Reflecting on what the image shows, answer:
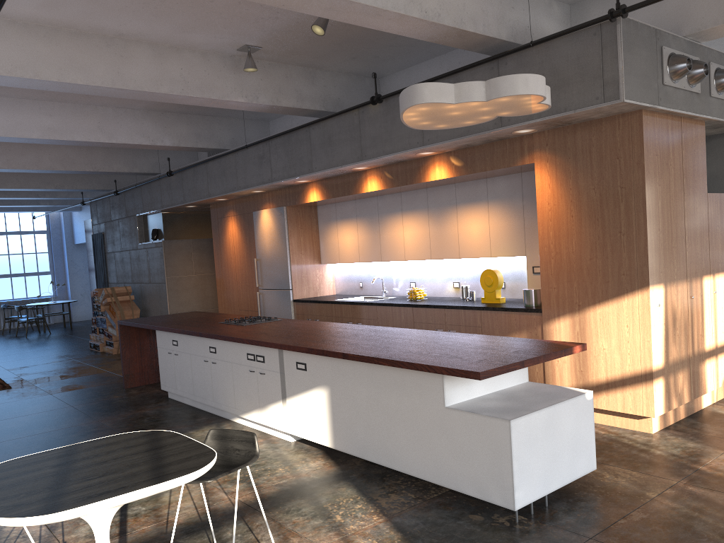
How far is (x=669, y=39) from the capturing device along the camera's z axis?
17.0ft

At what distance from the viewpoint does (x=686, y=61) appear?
507 centimetres

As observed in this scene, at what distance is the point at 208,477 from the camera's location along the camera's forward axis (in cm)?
293

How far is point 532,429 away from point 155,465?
2296 millimetres

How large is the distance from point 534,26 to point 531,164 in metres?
1.24

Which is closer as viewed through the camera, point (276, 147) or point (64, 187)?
point (276, 147)

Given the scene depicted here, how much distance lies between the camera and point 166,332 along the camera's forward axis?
7.72m

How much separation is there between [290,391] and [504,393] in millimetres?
2082

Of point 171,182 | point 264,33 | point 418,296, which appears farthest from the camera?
point 171,182

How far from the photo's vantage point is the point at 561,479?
13.3 feet

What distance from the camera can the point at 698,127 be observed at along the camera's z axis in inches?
227

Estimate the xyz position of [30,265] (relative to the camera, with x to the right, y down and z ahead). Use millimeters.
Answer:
(-11397, -626, 19896)

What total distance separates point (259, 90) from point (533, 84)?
4.06 m

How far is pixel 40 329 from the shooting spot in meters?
18.5

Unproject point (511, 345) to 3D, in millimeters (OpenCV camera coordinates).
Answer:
(895, 438, 4560)

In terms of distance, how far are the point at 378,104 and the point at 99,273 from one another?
35.0ft

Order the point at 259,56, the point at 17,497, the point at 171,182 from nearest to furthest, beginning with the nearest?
the point at 17,497 < the point at 259,56 < the point at 171,182

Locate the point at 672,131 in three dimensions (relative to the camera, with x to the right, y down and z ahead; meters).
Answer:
(2.46, -1.33, 5.43)

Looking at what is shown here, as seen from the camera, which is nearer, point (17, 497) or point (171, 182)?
point (17, 497)

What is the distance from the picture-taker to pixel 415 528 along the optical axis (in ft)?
12.6

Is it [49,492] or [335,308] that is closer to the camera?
[49,492]

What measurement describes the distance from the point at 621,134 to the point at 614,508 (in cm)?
301

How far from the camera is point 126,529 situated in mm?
4103
